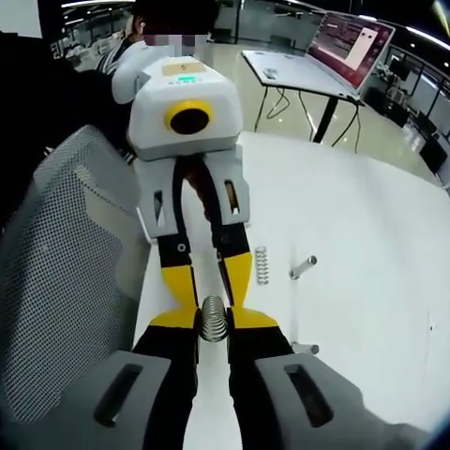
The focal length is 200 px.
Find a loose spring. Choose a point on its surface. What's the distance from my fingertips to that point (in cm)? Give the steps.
Where the fingertips would meet: at (211, 313), depth ≈ 12.5 cm
Loose spring: at (262, 264), depth ≈ 26.2 cm
Forward = object depth - fingertip depth = 26.2 - 12.5 = 13.7 cm
Right of the fingertips ≈ 7.3 cm
Down from the fingertips ≈ -0.3 cm
Total distance = sqrt(forward^2 + right^2 + down^2) = sqrt(13.7^2 + 7.3^2 + (-0.3)^2) = 15.5 cm
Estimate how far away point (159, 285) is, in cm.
25.0
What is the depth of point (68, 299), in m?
0.169
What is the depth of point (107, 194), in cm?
22.8
